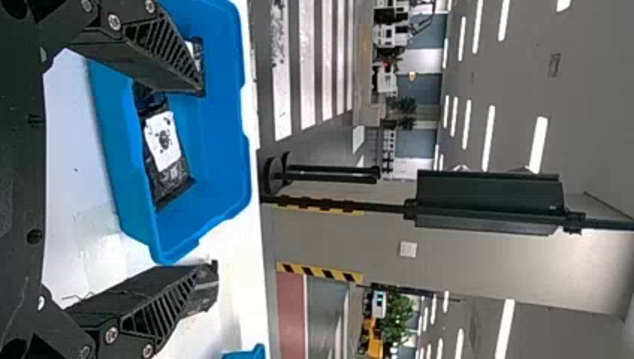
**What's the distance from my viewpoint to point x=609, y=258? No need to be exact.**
2.25 meters

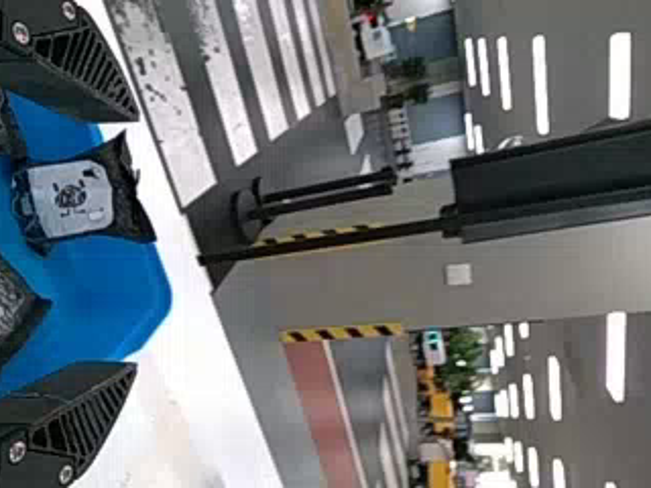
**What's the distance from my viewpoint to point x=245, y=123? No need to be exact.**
2.91 meters

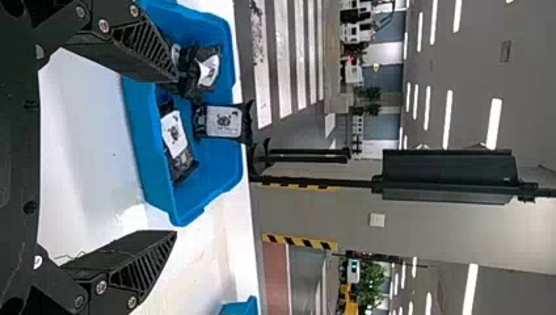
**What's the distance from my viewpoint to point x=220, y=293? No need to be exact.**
0.69 meters

